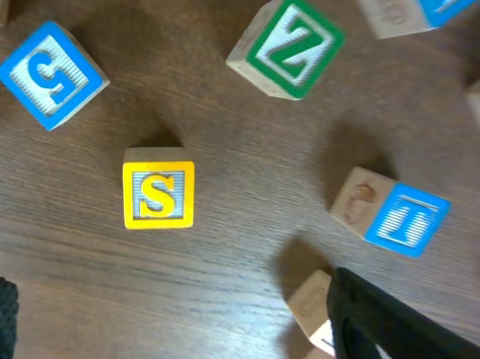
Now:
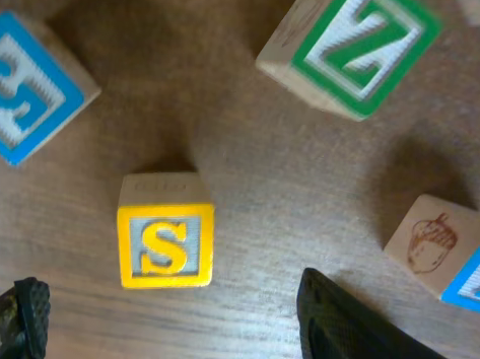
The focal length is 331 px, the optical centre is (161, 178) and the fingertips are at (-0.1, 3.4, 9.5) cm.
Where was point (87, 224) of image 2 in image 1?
[95, 188]
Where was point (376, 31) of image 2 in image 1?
[303, 38]
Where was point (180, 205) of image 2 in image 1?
[170, 161]
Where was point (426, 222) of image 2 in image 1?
[358, 186]
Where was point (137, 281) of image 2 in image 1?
[137, 223]
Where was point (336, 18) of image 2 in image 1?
[276, 28]
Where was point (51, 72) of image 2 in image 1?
[79, 62]
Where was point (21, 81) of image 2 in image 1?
[57, 68]
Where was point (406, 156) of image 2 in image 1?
[341, 136]
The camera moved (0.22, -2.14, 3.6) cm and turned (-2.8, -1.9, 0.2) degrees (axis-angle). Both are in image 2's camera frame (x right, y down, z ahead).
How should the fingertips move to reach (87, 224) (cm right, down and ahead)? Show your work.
Same point in image 1: (95, 188)
Lens distortion: small
With the camera's turn undone = (95, 188) rotated by (2.8, 1.9, -0.2) degrees = (106, 172)
Disparity in y = 172 - 224 = -52 px
Pixels from centre = 172 - 178 = -6 px
Depth = (focal length * move down - pixels from centre * move ahead) / disparity = (331 * (-2.14) - (-6) * 3.6) / (-52) = (-708.34 - (-21.6)) / (-52) = -686.74 / (-52) = 13.2 cm
Right of the camera = (x - centre x) * depth / focal length = (87 - 161) * 13.2 / 331 = -3.0 cm
Down from the camera = (y - centre y) * depth / focal length = (224 - 178) * 13.2 / 331 = 1.8 cm
Offset = (right, down, depth) - fingertips = (-3.0, 1.8, 13.2) - (-0.1, 3.4, 9.5) = (-2.9, -1.6, 3.7) cm
If I closed now, would that point be between the fingertips? no
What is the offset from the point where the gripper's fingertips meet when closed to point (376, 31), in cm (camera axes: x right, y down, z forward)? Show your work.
Same point in image 1: (303, 38)
Lens distortion: small
With the camera's turn undone = (303, 38) rotated by (2.8, 1.9, -0.2) degrees = (319, 16)
Disparity in x = 319 - 376 = -57 px
Pixels from centre = 319 - 161 = 158 px
Depth = (focal length * move right - pixels from centre * move ahead) / disparity = (331 * 0.22 - 158 * 3.6) / (-57) = (72.82 - 568.8) / (-57) = -495.98 / (-57) = 8.7 cm
Right of the camera = (x - centre x) * depth / focal length = (376 - 161) * 8.7 / 331 = 5.7 cm
Down from the camera = (y - centre y) * depth / focal length = (31 - 178) * 8.7 / 331 = -3.9 cm
Offset = (right, down, depth) - fingertips = (5.7, -3.9, 8.7) - (-0.1, 3.4, 9.5) = (5.8, -7.3, -0.8) cm
If I closed now, would that point be between the fingertips? no
